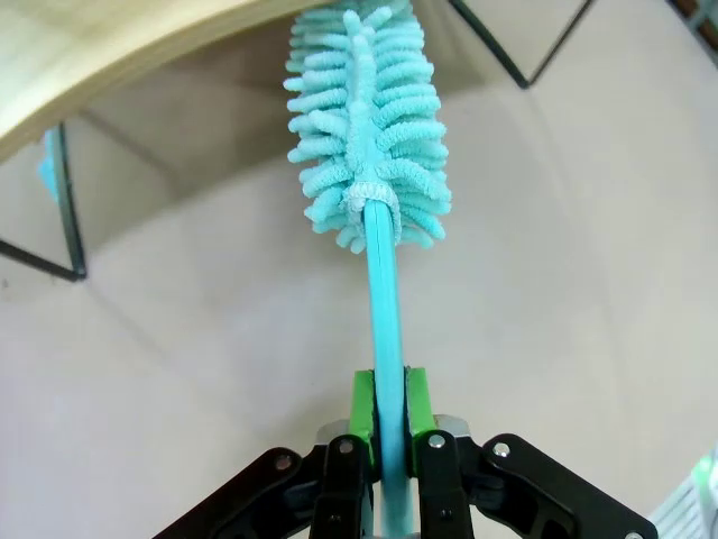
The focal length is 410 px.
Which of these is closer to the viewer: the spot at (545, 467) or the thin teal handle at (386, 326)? the spot at (545, 467)
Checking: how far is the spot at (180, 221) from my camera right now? 27.1cm
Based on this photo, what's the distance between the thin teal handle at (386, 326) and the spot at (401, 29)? 12.6cm
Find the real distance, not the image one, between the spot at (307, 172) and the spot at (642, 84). 41.9cm
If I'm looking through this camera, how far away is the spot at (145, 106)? 28.9cm
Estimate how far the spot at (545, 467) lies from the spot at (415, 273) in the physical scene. 19.6cm
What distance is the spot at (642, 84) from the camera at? 34.1cm
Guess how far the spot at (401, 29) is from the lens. 15.4cm
